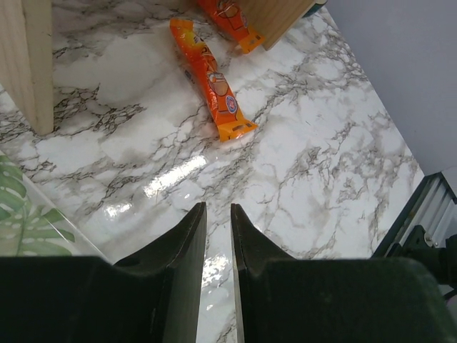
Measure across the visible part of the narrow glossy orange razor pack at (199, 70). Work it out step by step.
Actual span ~ 17.0 cm
Edges: (169, 22), (240, 135)
Span in the image = sqrt((240 - 169)**2 + (135 - 22)**2) = 133 px
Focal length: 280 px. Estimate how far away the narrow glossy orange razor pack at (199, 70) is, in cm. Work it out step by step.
Depth = focal length * actual span / span in the image = 280 * 17.0 / 133 = 35.8 cm
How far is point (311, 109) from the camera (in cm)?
51.7
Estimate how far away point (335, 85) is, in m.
0.59
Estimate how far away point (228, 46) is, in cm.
45.3
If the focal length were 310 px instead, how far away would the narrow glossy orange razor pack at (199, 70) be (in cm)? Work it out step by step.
Depth = focal length * actual span / span in the image = 310 * 17.0 / 133 = 39.6 cm
